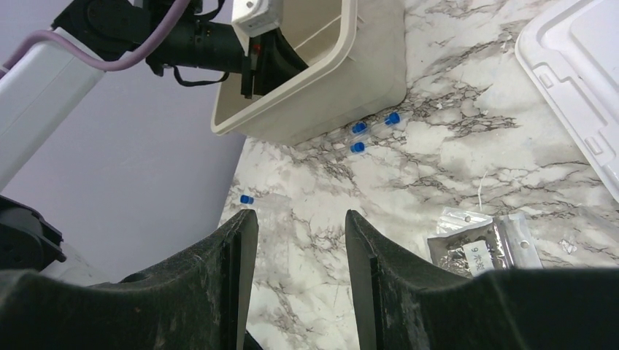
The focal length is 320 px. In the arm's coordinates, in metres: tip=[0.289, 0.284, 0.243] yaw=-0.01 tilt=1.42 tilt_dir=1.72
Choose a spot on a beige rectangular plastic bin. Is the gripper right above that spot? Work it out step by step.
Beige rectangular plastic bin: pixel (344, 34)
Where the gripper would land: (489, 274)
Gap right in the picture ≈ -0.020 m
Gap up in the picture ≈ 0.208 m
Picture right, in the arm's axes = (cos(yaw), sin(yaw)) = (cos(-0.01), sin(-0.01)) = (1.000, -0.010)
Picture up, in the arm's axes = (-sin(yaw), cos(yaw)) = (0.010, 1.000)
Move = gap right × picture right + gap up × picture up = -0.020 × (1.000, -0.010) + 0.208 × (0.010, 1.000) = (-0.018, 0.208) m
Goal = tip + move = (0.289, 0.284) + (-0.018, 0.208) = (0.271, 0.492) m
Distance to move = √((-0.018)² + 0.208²) = 0.209 m
Lined up (within 0.02 m)? 0.209 ≥ 0.02, so no
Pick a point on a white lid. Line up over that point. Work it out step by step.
White lid: pixel (568, 40)
Where the gripper would land: (489, 274)
Gap right in the picture ≈ 0.122 m
Gap up in the picture ≈ 0.181 m
Picture right, in the arm's axes = (cos(yaw), sin(yaw)) = (cos(-0.01), sin(-0.01)) = (1.000, -0.010)
Picture up, in the arm's axes = (-sin(yaw), cos(yaw)) = (0.010, 1.000)
Move = gap right × picture right + gap up × picture up = 0.122 × (1.000, -0.010) + 0.181 × (0.010, 1.000) = (0.124, 0.180) m
Goal = tip + move = (0.289, 0.284) + (0.124, 0.180) = (0.413, 0.464) m
Distance to move = √(0.124² + 0.180²) = 0.219 m
Lined up to begin with (within 0.02 m)? 0.219 ≥ 0.02, so no
